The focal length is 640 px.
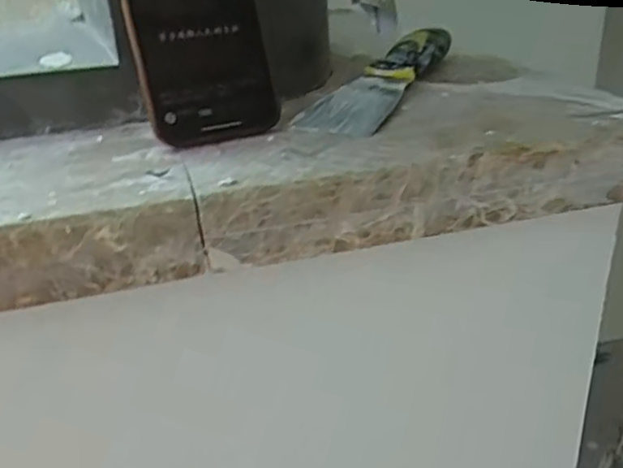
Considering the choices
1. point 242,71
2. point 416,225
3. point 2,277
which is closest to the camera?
point 2,277

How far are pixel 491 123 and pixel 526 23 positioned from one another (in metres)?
0.754

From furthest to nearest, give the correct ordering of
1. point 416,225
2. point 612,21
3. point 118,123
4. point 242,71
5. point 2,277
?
point 612,21, point 118,123, point 242,71, point 416,225, point 2,277

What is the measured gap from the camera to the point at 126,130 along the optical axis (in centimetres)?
34.1

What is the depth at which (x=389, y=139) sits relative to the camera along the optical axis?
0.305 m

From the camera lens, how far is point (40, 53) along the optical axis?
35.2 centimetres

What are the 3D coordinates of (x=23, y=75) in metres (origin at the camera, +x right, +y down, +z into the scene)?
(-0.152, -0.083, 0.335)

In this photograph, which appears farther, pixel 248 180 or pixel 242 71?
pixel 242 71

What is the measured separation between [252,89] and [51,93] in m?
0.114

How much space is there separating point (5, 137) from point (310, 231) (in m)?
0.182

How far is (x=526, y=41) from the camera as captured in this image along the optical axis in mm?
988

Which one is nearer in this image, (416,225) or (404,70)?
(416,225)

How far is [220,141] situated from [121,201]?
75 millimetres

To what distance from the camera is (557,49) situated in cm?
96.1

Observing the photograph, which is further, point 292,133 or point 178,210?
point 292,133

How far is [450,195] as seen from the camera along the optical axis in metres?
0.283

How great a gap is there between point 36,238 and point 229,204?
0.073 metres

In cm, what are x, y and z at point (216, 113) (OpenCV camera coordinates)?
(-4.7, -5.9, 31.4)

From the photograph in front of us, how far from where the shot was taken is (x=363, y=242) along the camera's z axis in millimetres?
281

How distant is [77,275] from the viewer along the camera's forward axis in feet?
0.822

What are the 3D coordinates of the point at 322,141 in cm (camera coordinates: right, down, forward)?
(0.5, -4.4, 30.7)

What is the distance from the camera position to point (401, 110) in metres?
0.348
